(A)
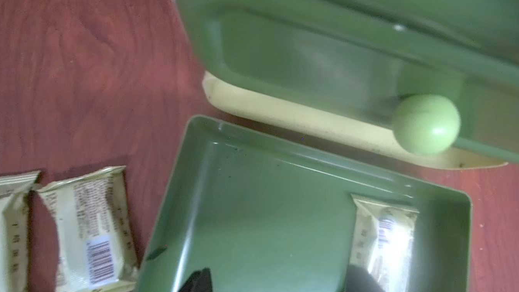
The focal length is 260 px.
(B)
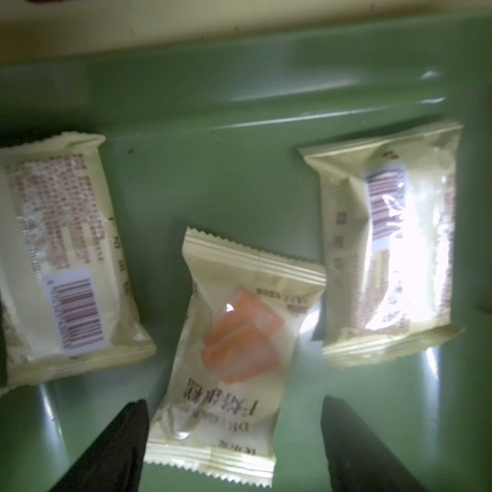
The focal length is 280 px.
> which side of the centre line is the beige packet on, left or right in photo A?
Left.
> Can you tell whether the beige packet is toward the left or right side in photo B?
Left.
